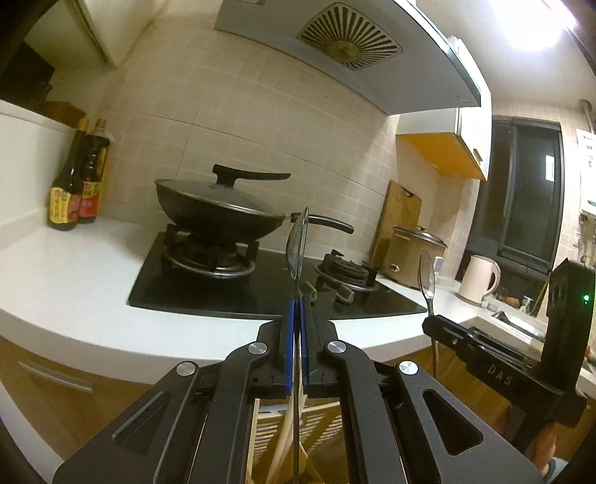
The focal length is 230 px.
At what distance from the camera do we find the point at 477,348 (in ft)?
0.353

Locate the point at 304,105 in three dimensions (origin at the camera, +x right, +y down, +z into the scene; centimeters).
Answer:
(2.6, -54.4, 76.2)

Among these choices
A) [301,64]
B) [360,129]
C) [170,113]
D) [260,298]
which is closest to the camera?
[260,298]

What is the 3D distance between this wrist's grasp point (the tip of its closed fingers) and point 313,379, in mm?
65

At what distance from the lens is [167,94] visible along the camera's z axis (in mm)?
537

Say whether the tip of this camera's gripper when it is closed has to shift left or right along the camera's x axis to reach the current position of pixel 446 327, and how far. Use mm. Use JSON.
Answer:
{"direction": "right", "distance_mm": 125}

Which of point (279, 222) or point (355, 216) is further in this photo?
point (355, 216)

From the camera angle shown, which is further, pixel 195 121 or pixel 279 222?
pixel 195 121

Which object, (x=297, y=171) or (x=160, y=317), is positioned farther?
(x=297, y=171)

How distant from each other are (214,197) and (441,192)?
140.9 cm

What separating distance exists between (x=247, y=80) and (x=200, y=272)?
0.681 metres

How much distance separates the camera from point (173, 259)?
0.420 metres

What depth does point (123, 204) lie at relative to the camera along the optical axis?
579 millimetres

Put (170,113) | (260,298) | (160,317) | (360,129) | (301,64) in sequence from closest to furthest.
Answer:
(160,317) < (260,298) < (170,113) < (301,64) < (360,129)

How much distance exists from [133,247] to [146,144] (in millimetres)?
378

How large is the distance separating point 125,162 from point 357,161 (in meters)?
0.912

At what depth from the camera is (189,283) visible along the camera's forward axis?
358 millimetres

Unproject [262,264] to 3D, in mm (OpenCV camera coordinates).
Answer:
(-93, 46, 592)

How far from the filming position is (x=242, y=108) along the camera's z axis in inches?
26.37

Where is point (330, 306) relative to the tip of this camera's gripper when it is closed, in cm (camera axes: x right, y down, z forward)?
(6.6, 8.5, 31.7)

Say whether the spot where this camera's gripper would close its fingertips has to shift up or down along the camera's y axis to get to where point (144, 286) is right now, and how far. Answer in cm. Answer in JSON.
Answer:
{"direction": "down", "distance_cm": 2.4}

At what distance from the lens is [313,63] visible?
0.698 m

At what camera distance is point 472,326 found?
0.701 m

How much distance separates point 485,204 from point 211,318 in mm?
1837

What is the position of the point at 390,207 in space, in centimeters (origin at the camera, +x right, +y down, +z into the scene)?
(46.5, -19.8, 106.6)

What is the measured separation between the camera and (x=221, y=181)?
484 millimetres

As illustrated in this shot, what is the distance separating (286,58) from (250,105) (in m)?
0.268
